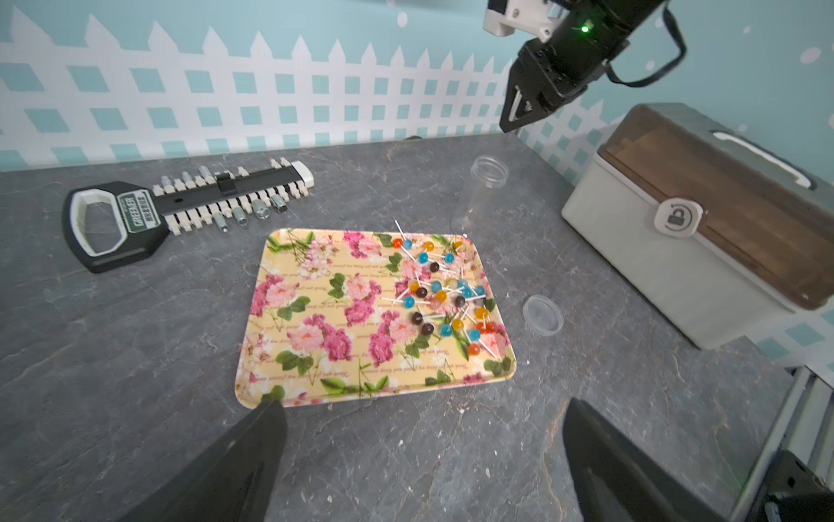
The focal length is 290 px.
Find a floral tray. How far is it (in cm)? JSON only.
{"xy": [334, 343], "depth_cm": 32.0}
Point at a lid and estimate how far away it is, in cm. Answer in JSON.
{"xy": [751, 212], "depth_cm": 36.6}
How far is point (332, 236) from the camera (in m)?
0.409
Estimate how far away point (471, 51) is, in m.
0.635
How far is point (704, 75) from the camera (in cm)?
51.6
